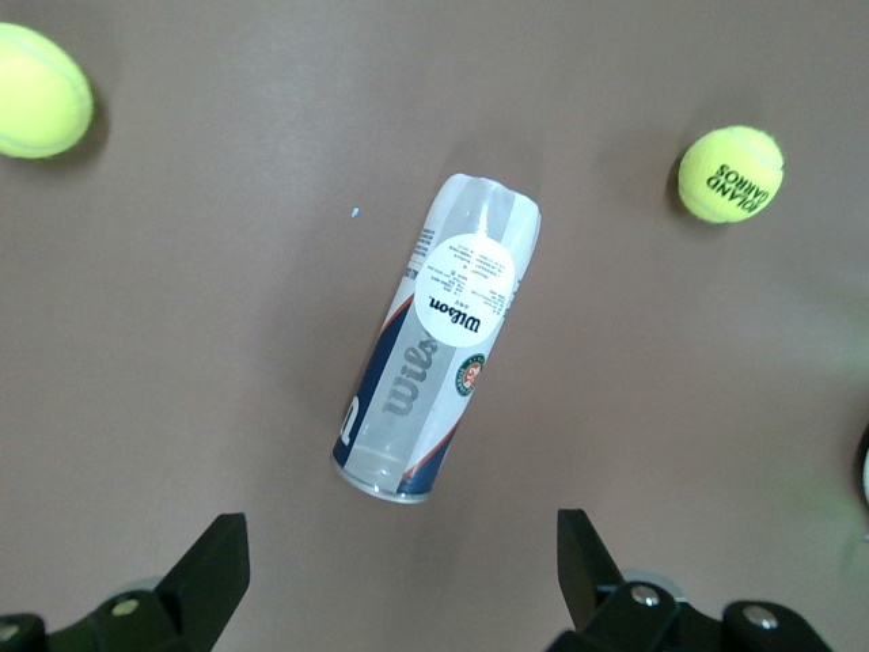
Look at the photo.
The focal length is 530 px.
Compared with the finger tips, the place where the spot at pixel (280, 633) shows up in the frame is lower.
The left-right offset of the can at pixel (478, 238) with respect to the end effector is 3.7cm right.
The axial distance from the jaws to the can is 16.9cm.
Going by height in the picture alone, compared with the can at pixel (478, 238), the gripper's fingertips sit lower.
